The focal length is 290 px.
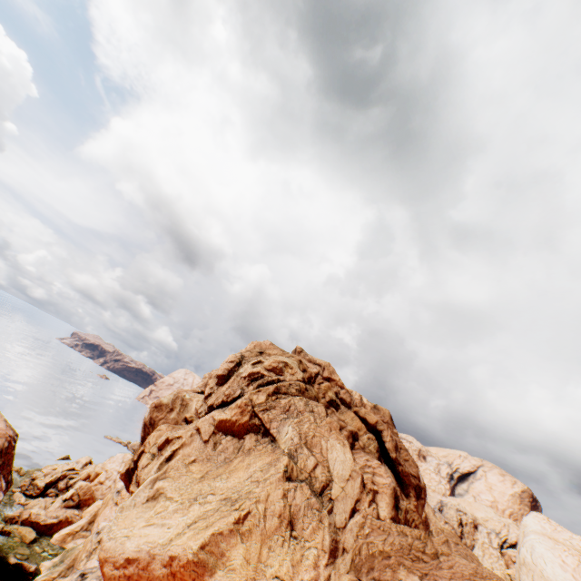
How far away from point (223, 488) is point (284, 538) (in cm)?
614

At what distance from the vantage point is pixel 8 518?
40.0 meters

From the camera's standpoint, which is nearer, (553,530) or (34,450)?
(553,530)

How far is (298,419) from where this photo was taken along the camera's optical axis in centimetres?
3070

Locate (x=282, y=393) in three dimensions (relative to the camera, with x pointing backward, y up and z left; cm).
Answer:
(-3300, -1170, 88)

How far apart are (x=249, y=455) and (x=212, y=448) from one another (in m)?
3.66

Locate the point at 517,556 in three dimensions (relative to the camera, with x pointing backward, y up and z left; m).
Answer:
(-27.34, -25.08, -21.41)

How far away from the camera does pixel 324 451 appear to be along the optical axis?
2944 centimetres

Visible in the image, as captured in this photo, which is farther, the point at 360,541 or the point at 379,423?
the point at 379,423

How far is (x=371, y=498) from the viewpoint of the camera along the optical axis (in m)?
29.0

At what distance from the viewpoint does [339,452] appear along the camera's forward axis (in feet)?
98.3

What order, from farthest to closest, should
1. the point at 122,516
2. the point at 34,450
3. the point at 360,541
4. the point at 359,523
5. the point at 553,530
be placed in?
the point at 34,450
the point at 553,530
the point at 359,523
the point at 360,541
the point at 122,516

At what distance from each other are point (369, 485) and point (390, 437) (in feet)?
30.7

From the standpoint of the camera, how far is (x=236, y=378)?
112 ft

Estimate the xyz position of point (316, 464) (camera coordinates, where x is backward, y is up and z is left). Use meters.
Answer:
(-28.03, -16.77, -2.50)

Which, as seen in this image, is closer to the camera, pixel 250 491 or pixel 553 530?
pixel 250 491

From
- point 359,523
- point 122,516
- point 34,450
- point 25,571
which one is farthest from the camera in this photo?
point 34,450

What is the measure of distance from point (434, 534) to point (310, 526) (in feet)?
38.9

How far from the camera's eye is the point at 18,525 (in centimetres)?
4025

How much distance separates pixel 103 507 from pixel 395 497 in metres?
44.1

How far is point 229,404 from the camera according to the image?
3209cm

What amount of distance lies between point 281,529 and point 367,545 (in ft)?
25.0

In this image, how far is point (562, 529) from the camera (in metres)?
29.9
